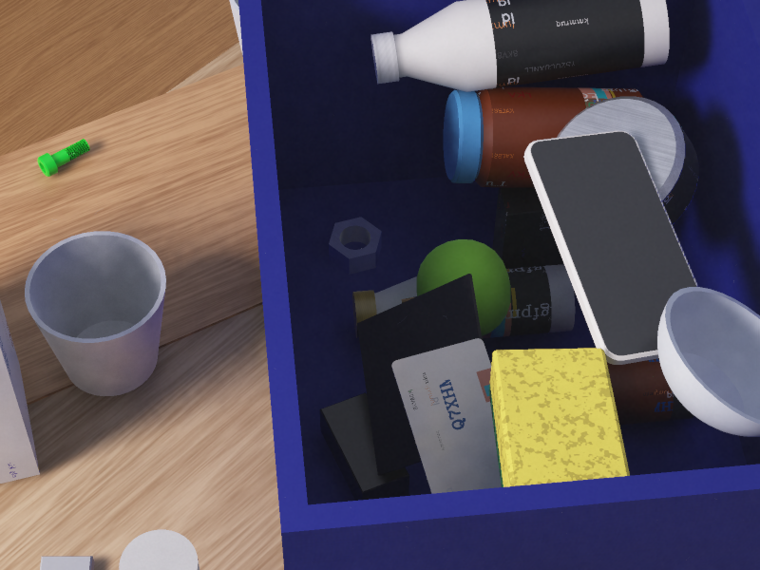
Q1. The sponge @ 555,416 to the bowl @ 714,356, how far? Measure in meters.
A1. About 0.11 meters, straight-line.

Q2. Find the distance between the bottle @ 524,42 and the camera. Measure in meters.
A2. Roughly 0.95 meters.

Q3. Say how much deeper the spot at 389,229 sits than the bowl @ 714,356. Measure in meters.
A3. The spot at 389,229 is 0.24 meters farther back.

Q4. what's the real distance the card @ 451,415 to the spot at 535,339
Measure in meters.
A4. About 0.17 meters.

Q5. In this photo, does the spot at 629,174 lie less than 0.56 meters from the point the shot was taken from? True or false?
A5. false

